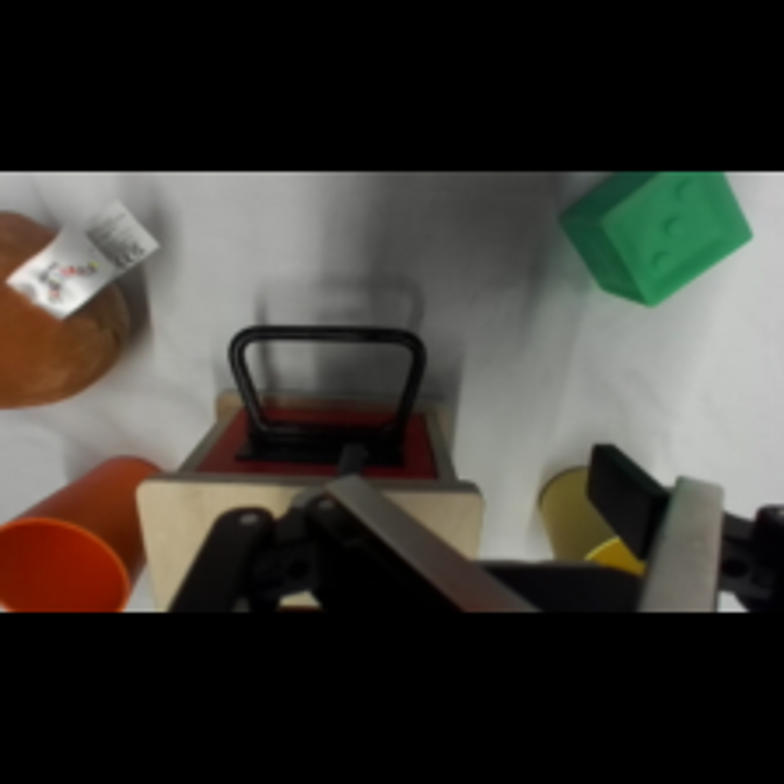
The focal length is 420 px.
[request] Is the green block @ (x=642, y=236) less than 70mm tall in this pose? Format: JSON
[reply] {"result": true}
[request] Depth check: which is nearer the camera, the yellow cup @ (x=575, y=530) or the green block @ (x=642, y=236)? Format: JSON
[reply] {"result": "green block"}
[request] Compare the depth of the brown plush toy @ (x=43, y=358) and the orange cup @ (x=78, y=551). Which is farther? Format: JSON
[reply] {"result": "orange cup"}
